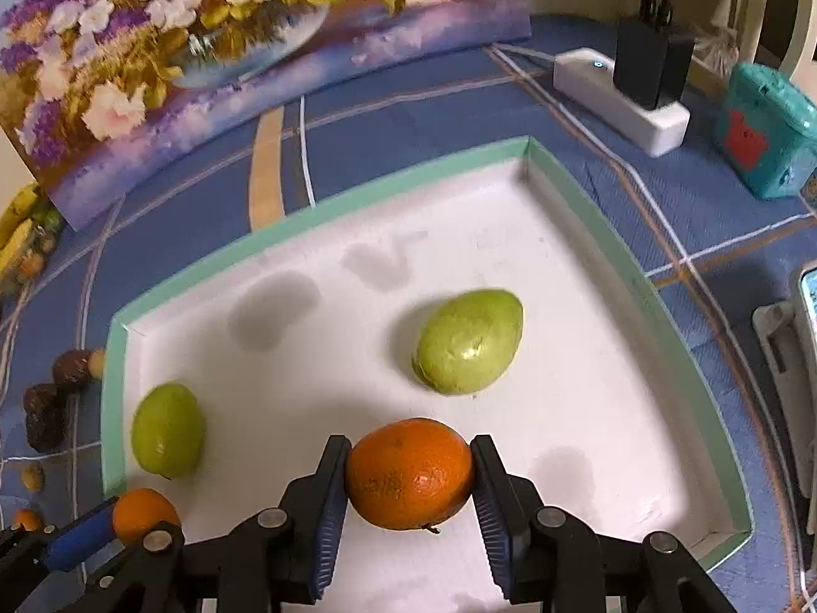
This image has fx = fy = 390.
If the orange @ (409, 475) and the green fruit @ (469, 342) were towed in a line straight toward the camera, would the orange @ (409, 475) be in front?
yes

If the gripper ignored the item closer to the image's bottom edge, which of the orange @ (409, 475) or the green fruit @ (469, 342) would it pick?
the green fruit

